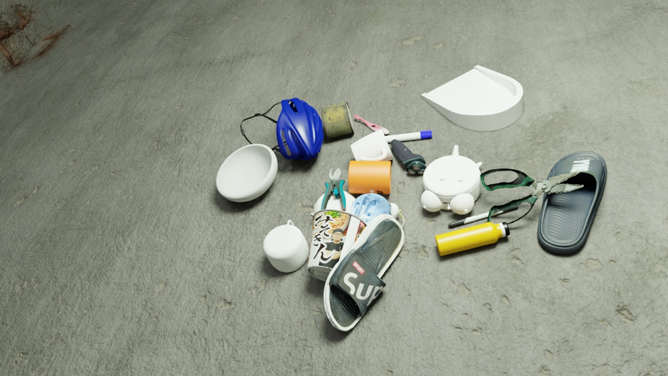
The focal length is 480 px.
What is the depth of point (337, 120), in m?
1.289
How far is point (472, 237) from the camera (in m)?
0.955
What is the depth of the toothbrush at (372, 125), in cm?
133.4
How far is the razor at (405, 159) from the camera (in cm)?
119.5
